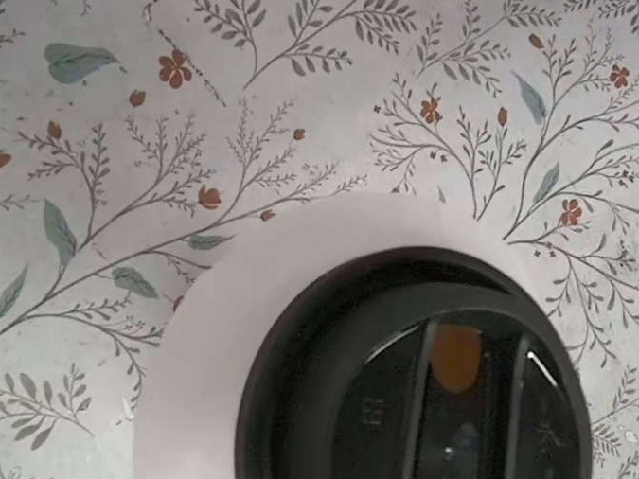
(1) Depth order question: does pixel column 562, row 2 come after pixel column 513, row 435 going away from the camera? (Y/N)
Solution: Y
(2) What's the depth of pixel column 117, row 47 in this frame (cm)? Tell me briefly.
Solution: Roughly 30.8 cm.
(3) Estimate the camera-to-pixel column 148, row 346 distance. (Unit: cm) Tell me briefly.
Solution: The camera is 29.1 cm from pixel column 148, row 346.
